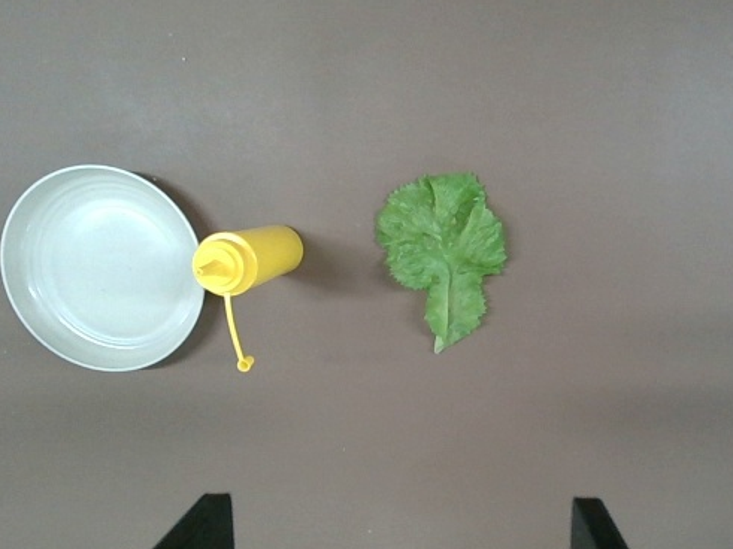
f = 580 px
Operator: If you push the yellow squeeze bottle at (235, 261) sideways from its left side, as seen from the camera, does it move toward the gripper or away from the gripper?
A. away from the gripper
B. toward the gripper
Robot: B
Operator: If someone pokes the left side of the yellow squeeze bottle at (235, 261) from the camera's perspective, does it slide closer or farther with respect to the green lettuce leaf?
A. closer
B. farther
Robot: A
